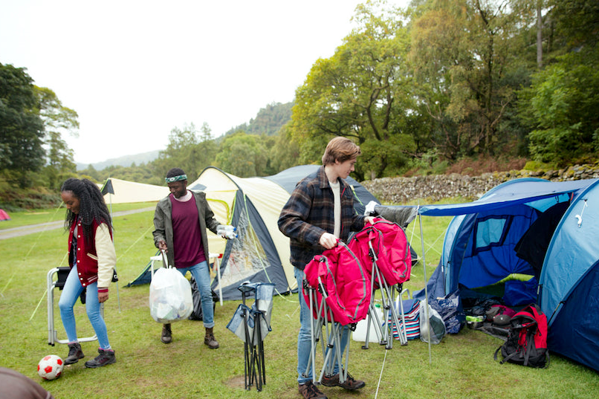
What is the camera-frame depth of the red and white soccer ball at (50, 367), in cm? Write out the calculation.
Edge pixels: (37, 367), (63, 367)
True size across the view ≈ 22.6 cm
Size in pixels = 63 − 37 = 26 px
Focal length ≈ 390 px
Distance from the camera = focal length × true size / size in pixels = 390 × 22.6 / 26 = 339.0 cm
